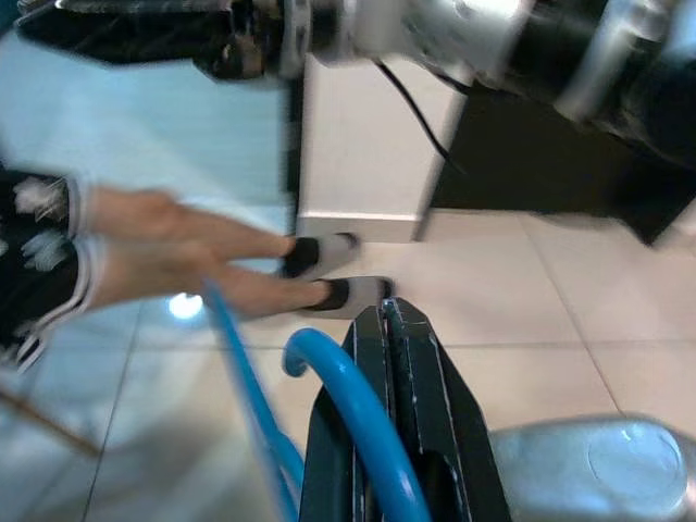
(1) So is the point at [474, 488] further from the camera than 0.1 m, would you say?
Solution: no
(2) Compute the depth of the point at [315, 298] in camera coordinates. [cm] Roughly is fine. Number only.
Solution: 87
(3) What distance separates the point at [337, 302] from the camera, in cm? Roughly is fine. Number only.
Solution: 89
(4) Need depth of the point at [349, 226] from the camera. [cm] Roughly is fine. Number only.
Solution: 101
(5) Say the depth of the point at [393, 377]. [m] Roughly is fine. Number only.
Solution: 0.08
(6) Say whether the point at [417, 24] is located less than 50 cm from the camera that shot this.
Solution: yes
